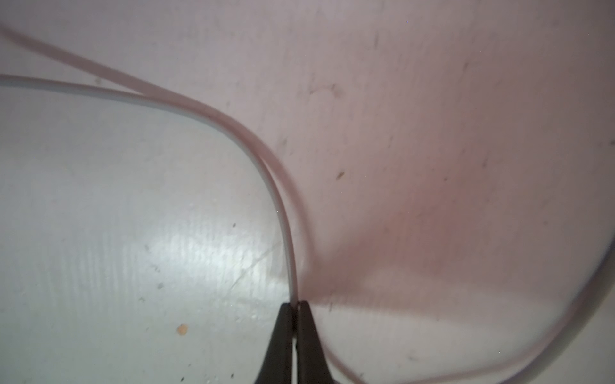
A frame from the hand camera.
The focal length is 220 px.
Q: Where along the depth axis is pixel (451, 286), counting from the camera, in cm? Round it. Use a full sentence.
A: The estimated depth of pixel (451, 286) from the camera is 9 centimetres.
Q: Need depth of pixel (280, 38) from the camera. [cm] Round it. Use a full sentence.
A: Pixel (280, 38) sits 8 centimetres from the camera.
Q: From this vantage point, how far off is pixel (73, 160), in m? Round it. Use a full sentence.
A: The distance between the lens and pixel (73, 160) is 0.10 metres.
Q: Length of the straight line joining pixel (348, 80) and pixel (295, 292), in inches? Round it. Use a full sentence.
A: The straight-line distance between pixel (348, 80) and pixel (295, 292) is 3 inches.
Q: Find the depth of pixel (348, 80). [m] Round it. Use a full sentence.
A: From where the picture was taken, pixel (348, 80) is about 0.08 metres away.
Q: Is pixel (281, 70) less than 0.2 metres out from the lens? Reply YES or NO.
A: YES.
